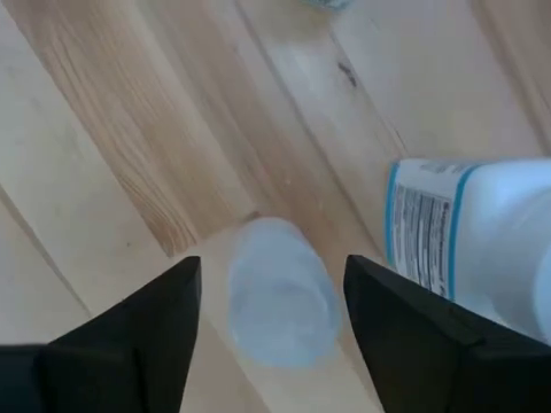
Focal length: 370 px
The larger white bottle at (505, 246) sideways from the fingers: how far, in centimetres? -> right 5.0 cm
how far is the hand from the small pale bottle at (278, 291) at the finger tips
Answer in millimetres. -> ~8 mm
